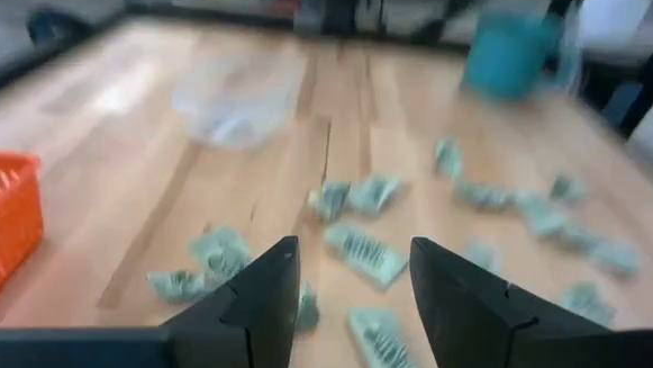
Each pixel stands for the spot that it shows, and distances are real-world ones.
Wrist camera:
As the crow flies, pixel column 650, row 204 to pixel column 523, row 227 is 14 centimeters.
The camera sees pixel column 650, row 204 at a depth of 33 centimeters.
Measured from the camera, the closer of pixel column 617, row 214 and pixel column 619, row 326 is pixel column 619, row 326.
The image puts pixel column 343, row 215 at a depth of 28 centimeters.
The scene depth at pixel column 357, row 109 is 41 centimeters.
